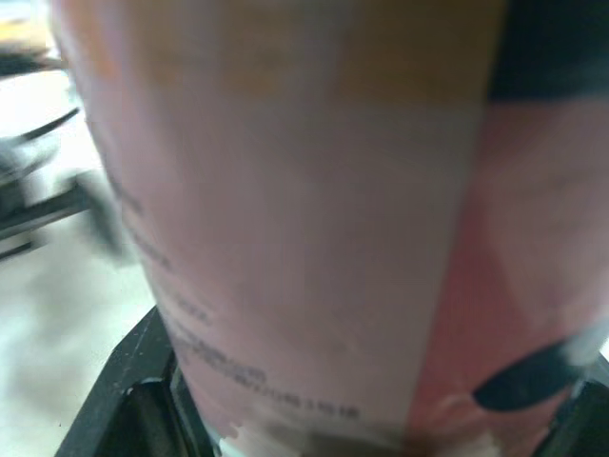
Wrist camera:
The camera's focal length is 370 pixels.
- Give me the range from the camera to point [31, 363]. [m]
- 0.18 m
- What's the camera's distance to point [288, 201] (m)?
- 0.04 m
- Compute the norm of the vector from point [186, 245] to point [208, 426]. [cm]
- 3 cm
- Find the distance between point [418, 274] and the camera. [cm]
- 4 cm
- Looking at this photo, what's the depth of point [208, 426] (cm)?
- 6 cm
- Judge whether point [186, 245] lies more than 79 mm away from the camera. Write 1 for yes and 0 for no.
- 0
